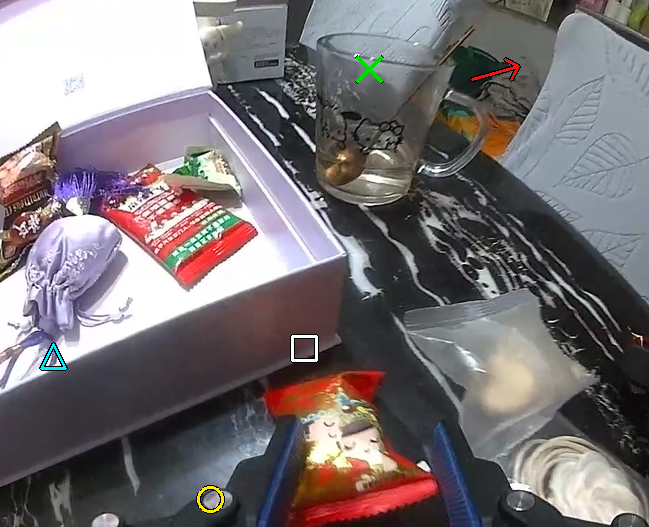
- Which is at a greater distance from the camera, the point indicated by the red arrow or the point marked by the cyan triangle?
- The point indicated by the red arrow is further away.
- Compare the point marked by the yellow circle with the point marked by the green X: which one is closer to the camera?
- The point marked by the yellow circle is closest.
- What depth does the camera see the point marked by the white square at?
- 17.7 cm, roughly.
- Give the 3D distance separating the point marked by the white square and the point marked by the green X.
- Best guess: 15.3 cm.
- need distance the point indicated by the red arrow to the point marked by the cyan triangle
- About 226.4 cm.
